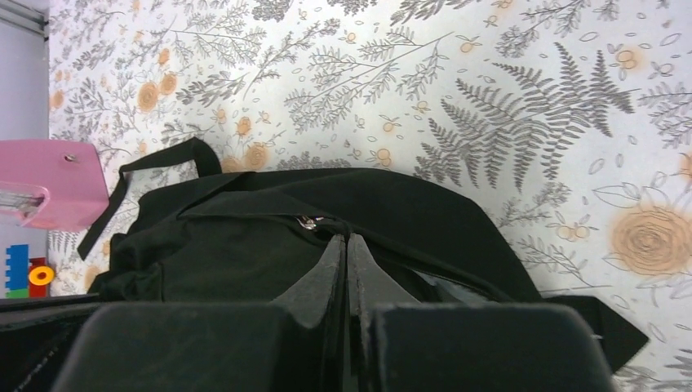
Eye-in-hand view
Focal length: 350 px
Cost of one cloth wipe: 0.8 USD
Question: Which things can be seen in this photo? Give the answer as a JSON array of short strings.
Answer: ["black fabric item", "patterned tablecloth", "pink object", "colourful toy-like pieces", "gripper fingers"]

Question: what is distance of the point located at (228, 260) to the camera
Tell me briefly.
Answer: Depth: 243 mm.

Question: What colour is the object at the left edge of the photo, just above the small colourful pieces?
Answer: Pink

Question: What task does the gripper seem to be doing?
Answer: Handling a black fabric item

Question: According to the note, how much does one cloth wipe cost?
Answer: One cloth wipe costs 0.8 USD.

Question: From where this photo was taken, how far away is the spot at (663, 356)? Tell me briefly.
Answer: Somewhere near 218 mm.

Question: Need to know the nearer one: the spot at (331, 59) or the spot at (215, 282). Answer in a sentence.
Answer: The spot at (215, 282) is closest.

